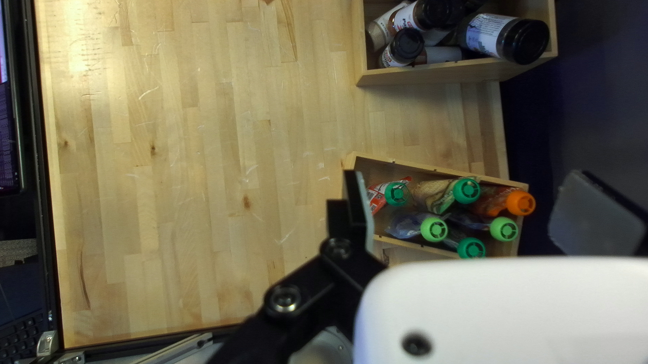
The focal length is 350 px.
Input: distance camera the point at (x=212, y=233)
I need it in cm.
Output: 58.4 cm
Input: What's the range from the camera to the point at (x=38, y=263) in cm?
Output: 56.1 cm
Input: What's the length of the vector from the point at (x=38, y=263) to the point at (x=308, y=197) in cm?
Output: 44.0 cm
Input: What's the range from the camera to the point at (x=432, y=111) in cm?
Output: 61.9 cm
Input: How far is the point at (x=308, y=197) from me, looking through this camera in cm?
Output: 59.8 cm
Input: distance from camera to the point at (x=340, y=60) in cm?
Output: 60.8 cm
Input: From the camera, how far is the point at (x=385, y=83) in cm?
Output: 59.3 cm
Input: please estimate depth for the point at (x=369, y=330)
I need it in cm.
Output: 7.8 cm
